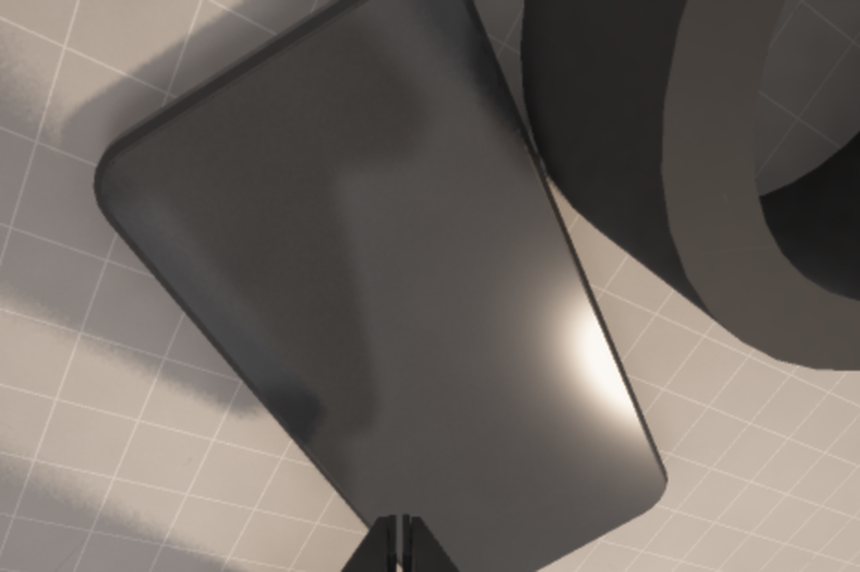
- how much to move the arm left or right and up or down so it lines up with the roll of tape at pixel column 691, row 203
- right: 39 mm, then up: 68 mm
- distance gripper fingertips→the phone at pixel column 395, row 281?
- 55 mm
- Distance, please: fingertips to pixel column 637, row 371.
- 75 mm
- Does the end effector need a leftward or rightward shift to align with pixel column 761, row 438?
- right
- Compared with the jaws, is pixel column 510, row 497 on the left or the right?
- right
